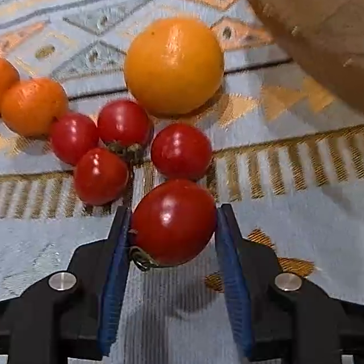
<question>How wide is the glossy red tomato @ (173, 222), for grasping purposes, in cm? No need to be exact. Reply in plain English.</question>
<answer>The physical width of the glossy red tomato @ (173, 222) comes out to 3 centimeters.</answer>
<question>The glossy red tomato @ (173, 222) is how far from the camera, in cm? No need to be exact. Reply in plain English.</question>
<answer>The camera sees the glossy red tomato @ (173, 222) at a depth of 11 centimeters.</answer>
